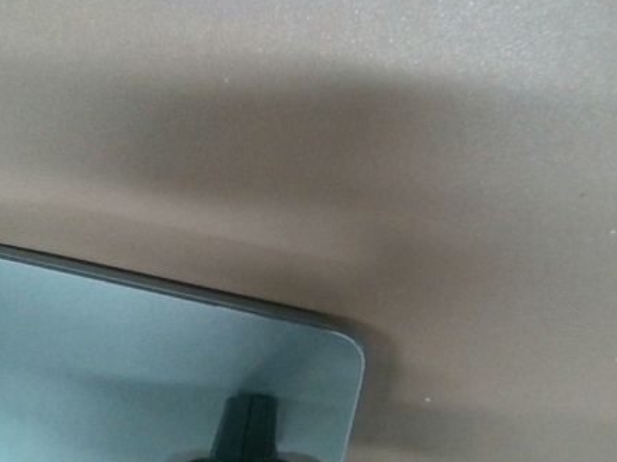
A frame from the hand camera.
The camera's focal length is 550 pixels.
The depth of point [40, 181] is 159 millimetres.
The depth of point [328, 447] is 160 millimetres.
The depth of the lid located at [48, 346] is 163 millimetres.
The depth of point [305, 6] is 138 millimetres.
The depth of point [269, 450] is 131 millimetres.
The depth of point [21, 187] is 160 millimetres.
As the crow flies, point [130, 181] to the lid located at [48, 346] is 58 millimetres.
The distance separating point [328, 447] and point [73, 396] is roughly 81 millimetres.
